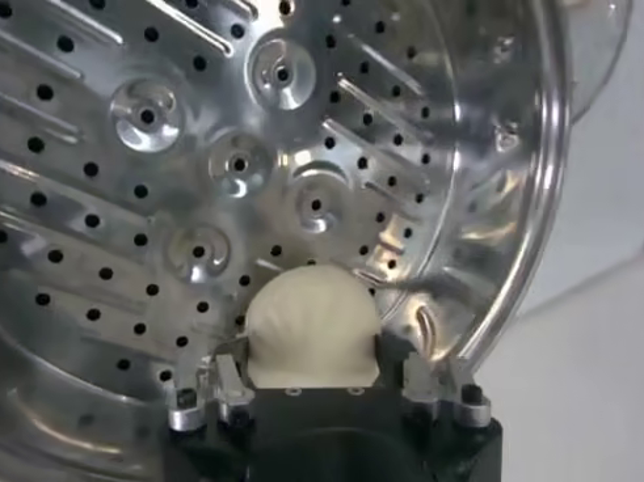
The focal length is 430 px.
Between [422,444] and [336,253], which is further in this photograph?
[336,253]

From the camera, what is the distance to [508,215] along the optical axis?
25.0 centimetres

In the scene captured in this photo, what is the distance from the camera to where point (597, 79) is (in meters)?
0.53

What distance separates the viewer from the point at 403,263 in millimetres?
289

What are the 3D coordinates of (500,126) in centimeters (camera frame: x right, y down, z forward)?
(10.0, -6.5, 25.1)

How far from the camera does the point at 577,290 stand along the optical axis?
0.60 metres

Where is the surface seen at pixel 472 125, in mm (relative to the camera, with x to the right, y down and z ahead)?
(92, -71, 272)

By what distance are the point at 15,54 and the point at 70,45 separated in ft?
0.07

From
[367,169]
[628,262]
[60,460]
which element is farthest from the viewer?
[628,262]

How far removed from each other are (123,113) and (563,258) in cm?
56.2

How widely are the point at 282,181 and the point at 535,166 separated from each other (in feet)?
0.44

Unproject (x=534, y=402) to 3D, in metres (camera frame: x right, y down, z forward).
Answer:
(0.223, 0.170, 0.463)

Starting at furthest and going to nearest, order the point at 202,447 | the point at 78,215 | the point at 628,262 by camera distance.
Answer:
the point at 628,262
the point at 78,215
the point at 202,447

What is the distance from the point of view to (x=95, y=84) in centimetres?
18.8

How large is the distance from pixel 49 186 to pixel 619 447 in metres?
0.49

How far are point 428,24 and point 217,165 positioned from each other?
0.15 m

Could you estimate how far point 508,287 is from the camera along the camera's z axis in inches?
9.58

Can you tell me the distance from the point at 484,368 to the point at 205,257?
1.347 feet

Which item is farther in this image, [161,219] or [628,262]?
[628,262]

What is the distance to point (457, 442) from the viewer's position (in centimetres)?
14.7

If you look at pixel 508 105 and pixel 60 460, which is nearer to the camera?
pixel 60 460

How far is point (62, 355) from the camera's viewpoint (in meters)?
0.21

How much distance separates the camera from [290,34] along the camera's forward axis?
0.22 m
